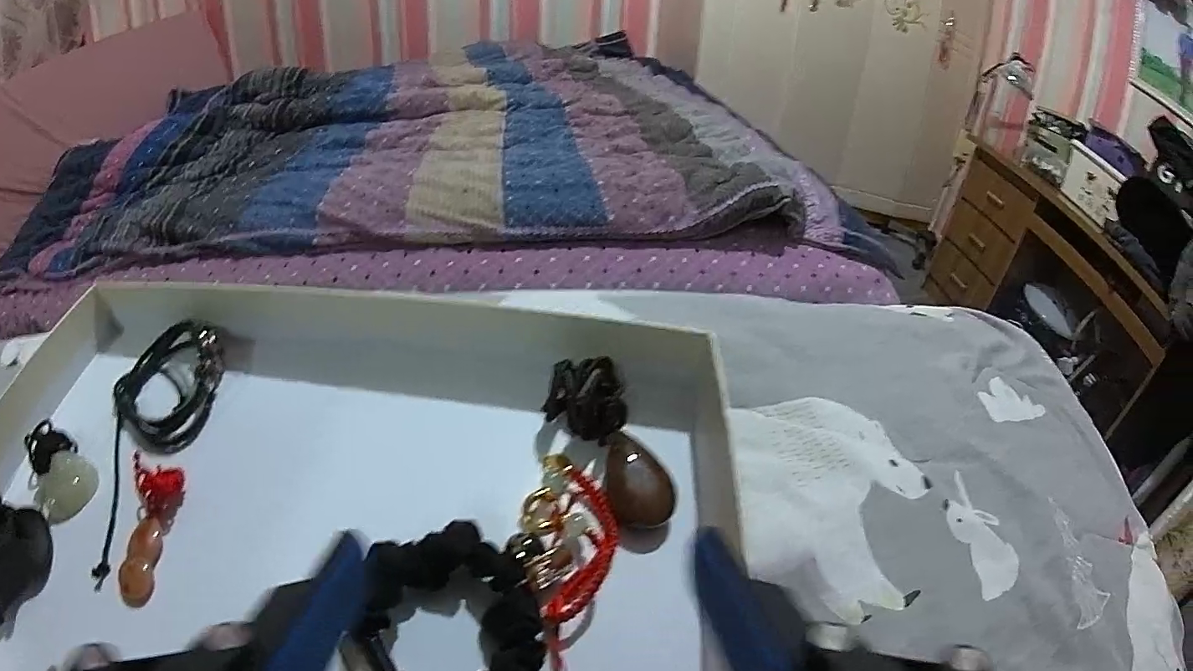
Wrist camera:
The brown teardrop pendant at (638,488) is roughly two centimetres across.
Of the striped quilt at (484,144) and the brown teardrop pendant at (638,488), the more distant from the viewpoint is the striped quilt.
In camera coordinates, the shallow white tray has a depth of twenty centimetres.
